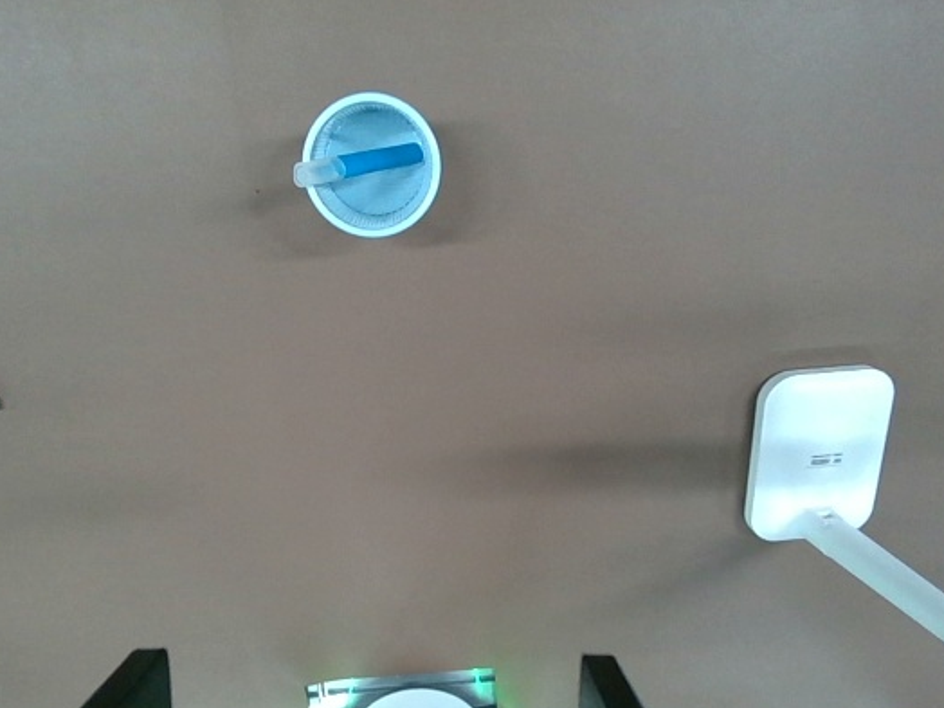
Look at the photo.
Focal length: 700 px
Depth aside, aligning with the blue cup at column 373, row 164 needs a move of 2 cm left and 20 cm up.
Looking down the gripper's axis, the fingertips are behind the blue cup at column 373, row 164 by 35 cm.
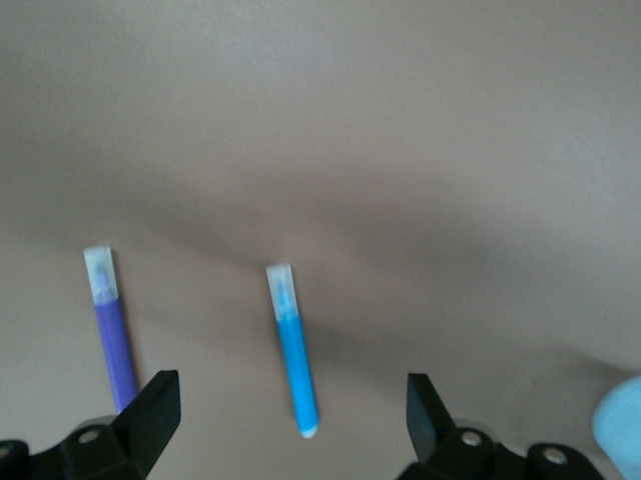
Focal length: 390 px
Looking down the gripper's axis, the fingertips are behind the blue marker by 9 cm.
